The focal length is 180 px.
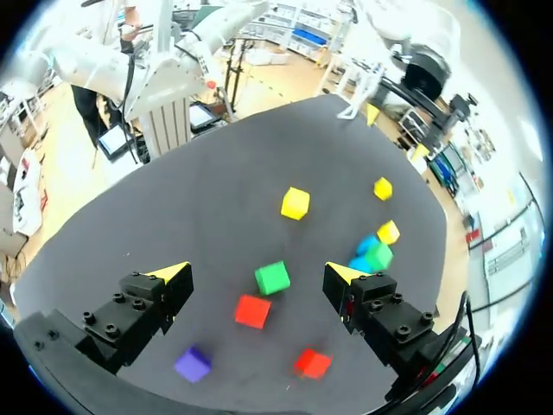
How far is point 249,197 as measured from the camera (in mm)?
271

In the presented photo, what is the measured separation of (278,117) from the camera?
1.279 ft

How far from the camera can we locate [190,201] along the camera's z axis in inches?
9.62

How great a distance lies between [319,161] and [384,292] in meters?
0.318

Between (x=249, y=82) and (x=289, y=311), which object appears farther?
(x=249, y=82)

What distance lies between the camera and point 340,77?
2.994 meters

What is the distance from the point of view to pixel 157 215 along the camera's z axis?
220mm

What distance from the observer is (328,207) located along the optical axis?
30.1cm

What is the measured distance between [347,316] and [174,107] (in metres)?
0.635

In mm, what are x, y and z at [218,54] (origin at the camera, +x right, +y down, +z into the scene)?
(-772, -2457, 2239)

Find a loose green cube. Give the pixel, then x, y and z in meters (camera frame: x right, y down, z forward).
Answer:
(272, 278), at (0.009, 0.088, 0.194)

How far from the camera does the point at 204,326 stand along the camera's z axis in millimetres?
171

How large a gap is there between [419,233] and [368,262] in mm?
278

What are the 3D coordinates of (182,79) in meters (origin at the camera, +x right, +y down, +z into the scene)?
(-0.234, -0.347, 0.399)

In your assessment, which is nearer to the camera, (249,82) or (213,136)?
(213,136)

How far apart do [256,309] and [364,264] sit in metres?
0.169

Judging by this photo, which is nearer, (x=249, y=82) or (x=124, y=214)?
(x=124, y=214)

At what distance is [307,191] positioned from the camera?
30.5 centimetres
